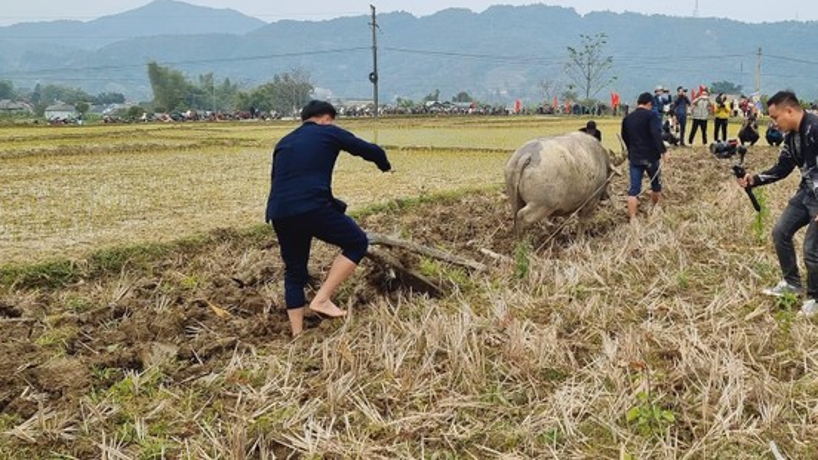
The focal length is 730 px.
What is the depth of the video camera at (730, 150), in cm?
655.9
